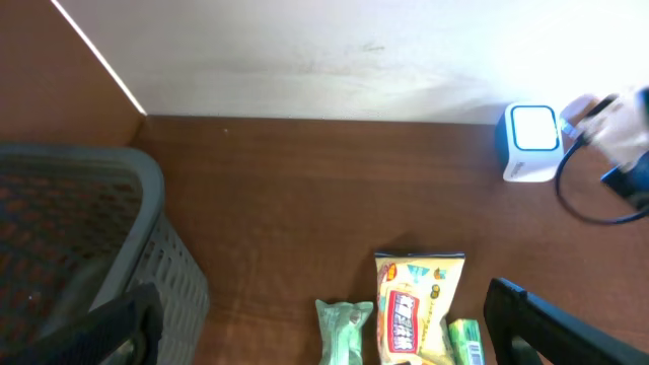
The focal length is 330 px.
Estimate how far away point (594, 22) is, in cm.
49.5
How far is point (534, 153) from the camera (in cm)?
55.8
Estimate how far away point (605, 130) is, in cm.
39.2
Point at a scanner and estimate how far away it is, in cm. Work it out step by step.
Location: (531, 142)
Edges: (529, 102), (529, 181)
Size in the image = 181 - 102 = 79 px
Physical size ≈ 14.2 cm
Distance = focal length · physical size / size in the image = 330 · 14.2 / 79 = 59.3 cm
